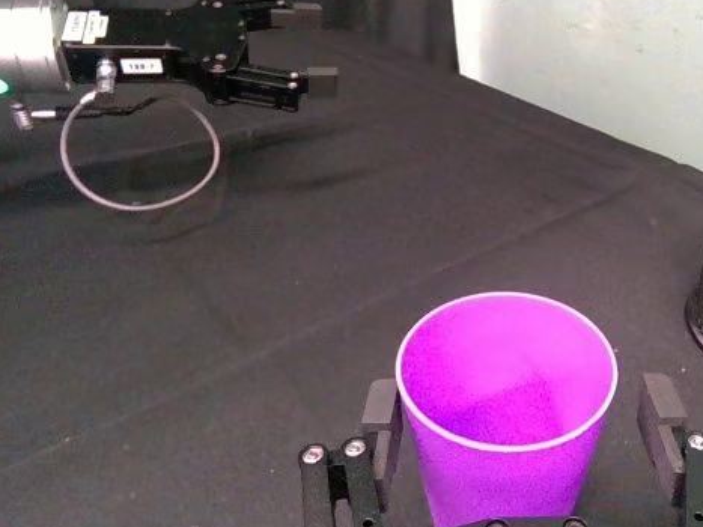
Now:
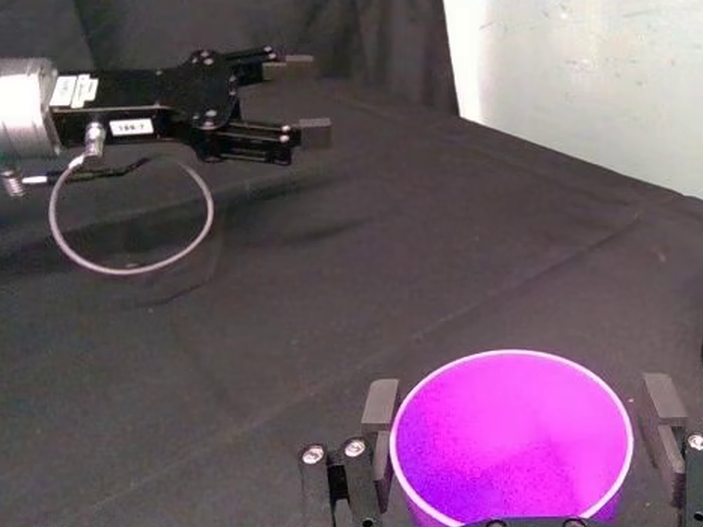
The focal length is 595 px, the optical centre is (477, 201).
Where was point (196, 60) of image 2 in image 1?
[205, 3]
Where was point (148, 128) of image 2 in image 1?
[157, 68]
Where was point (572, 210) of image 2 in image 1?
[569, 171]
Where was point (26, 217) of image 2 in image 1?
[31, 151]
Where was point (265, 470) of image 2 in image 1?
[271, 397]
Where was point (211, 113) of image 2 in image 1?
[221, 56]
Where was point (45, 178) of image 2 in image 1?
[54, 113]
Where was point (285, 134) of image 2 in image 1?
[293, 81]
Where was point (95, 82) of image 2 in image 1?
[106, 19]
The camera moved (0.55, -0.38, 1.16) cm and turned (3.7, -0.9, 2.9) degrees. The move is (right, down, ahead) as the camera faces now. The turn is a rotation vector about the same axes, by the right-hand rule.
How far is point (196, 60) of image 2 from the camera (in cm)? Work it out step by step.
Match in image 1: (205, 3)
Lens distortion: small
Corrected for the turn = (205, 3) rotated by (-3.7, 0.9, -2.9) degrees = (213, 59)
Disparity in x = 213 - 196 = 17 px
Pixels from centre = 213 - 477 = -264 px
Depth = (focal length * move right - pixels from centre * move ahead) / disparity = (595 * 0.55 - (-264) * 1.16) / 17 = (327.25 - (-306.24)) / 17 = 633.49 / 17 = 37.3 cm
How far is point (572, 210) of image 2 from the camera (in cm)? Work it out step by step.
Match in image 1: (569, 171)
Lens distortion: small
Corrected for the turn = (569, 171) rotated by (-3.7, 0.9, -2.9) degrees = (578, 205)
Disparity in x = 578 - 572 = 6 px, too small to triangulate
Depth by eye ~ 45.7 cm
